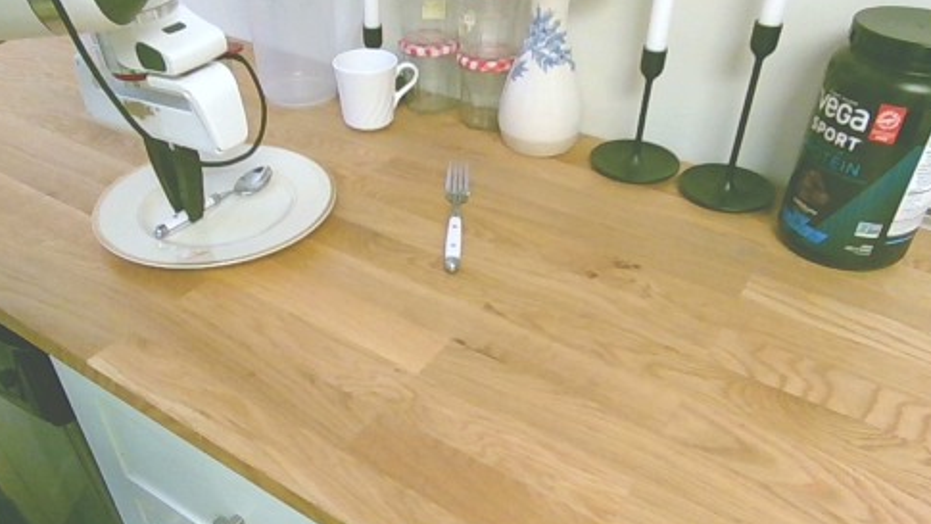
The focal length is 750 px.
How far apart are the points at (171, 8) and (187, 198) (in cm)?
18.7
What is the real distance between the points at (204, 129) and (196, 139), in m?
0.022
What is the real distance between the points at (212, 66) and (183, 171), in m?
0.127
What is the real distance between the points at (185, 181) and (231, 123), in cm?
11.0
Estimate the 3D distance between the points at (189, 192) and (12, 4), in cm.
25.6
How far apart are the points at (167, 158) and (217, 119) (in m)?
0.110
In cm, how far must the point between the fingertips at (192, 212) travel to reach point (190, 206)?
2.1
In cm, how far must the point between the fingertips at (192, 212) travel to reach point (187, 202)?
2.8
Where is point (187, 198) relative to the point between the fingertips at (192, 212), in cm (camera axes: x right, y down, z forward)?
0.4, -1.0, -3.0
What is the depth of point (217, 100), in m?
0.656
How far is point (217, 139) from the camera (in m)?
0.665
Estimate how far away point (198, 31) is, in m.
0.650
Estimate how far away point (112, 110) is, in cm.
73.6
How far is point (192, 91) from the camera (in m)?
0.638
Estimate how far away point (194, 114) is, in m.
0.662
